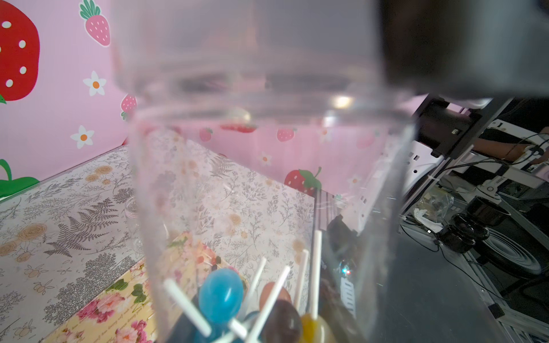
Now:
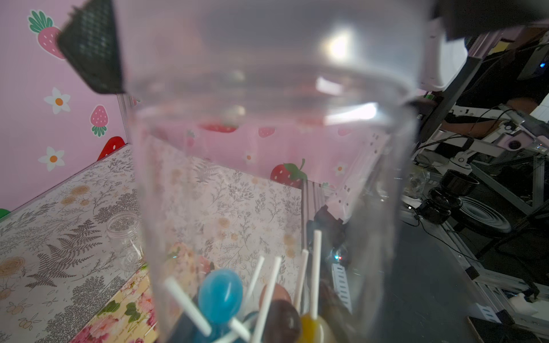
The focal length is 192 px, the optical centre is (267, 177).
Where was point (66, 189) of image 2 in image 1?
[91, 168]
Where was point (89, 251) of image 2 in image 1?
[105, 228]
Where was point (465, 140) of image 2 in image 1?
[499, 167]
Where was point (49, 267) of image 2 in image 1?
[68, 238]
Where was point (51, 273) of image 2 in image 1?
[68, 243]
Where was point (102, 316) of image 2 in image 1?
[110, 293]
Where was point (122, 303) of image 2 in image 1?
[130, 283]
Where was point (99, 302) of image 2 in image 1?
[109, 278]
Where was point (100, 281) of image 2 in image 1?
[112, 258]
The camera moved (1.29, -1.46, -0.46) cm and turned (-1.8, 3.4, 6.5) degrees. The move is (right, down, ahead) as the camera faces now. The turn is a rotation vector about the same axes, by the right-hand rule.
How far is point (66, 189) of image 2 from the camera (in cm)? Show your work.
Match in image 1: (91, 168)
Lens distortion: small
Without the rotation = (91, 168) rotated by (1.8, -3.4, -6.5) degrees = (69, 183)
Parallax in y = 183 - 189 = -6 px, too small to triangulate
Depth ≈ 53.8 cm
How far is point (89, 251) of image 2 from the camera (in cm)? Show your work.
Match in image 1: (105, 228)
Lens distortion: small
Without the rotation = (105, 228) rotated by (1.8, -3.4, -6.5) degrees = (93, 244)
Parallax in y = 244 - 251 = -7 px, too small to triangulate
Depth ≈ 42.0 cm
